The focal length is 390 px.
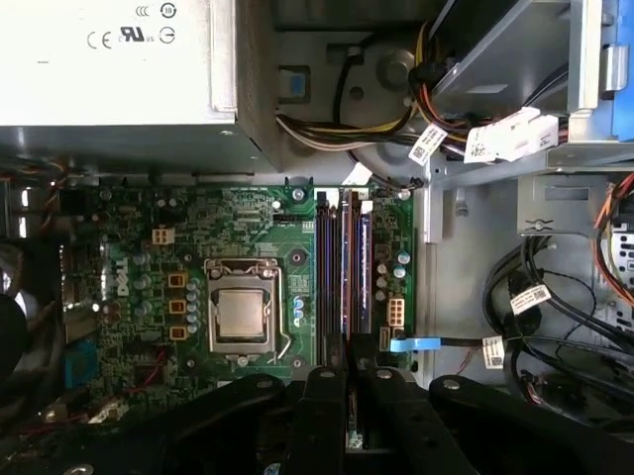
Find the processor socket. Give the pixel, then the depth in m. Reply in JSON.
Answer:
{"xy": [240, 315], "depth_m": 0.268}

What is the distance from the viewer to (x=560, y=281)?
286 millimetres

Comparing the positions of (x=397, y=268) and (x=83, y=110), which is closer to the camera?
(x=83, y=110)

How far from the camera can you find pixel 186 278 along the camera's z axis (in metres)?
0.269

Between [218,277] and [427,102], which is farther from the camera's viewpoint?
[218,277]

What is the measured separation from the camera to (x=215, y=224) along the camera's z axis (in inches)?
10.55

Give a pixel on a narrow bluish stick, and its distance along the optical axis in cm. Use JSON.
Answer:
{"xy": [364, 268], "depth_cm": 25.0}

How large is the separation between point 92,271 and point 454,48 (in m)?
0.264

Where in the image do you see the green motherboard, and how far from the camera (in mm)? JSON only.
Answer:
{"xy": [249, 212], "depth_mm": 268}

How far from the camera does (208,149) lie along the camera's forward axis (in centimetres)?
17.4

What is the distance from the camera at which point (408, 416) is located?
0.299ft

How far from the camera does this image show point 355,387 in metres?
0.133

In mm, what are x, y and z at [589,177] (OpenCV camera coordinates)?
(158, -37, 225)

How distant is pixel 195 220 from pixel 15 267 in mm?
106

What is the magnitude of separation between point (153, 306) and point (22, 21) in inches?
7.49

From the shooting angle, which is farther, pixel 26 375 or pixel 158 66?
pixel 26 375

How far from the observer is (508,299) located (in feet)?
0.954

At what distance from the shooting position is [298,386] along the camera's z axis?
0.119 metres

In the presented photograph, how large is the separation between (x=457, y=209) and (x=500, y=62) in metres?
0.098

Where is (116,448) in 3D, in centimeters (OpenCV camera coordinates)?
(-4.2, 4.3, 8.1)
